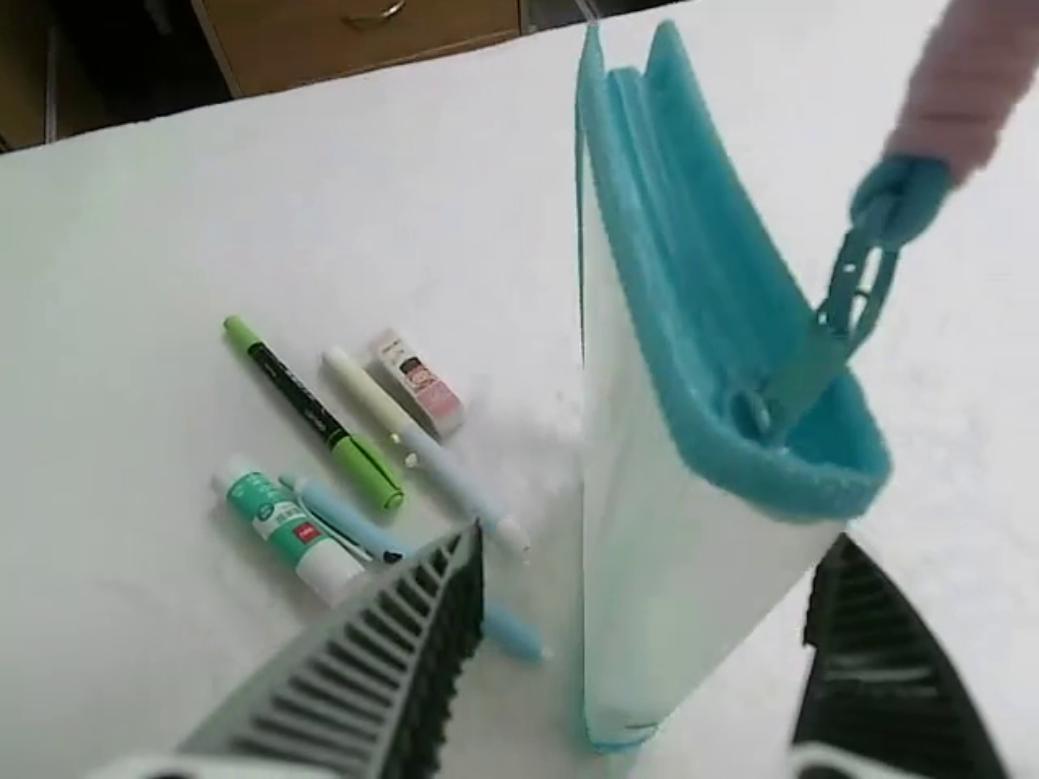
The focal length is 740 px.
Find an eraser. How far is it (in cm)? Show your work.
Pixel: (414, 382)
Edges: (374, 342), (456, 429)
Span in the image = √((456 − 374)² + (429 − 342)²) = 120 px
Physical span ≈ 5.4 cm
Depth = focal length × physical span ÷ span in the image = 740 × 5.4 ÷ 120 = 33.3 cm
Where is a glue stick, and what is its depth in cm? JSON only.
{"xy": [291, 525], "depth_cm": 28.1}
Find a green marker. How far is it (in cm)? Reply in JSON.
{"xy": [307, 413], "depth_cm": 31.2}
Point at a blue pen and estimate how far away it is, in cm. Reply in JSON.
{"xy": [349, 528], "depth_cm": 29.0}
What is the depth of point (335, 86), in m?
0.395
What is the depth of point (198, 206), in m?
0.365
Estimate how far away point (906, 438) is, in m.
0.310
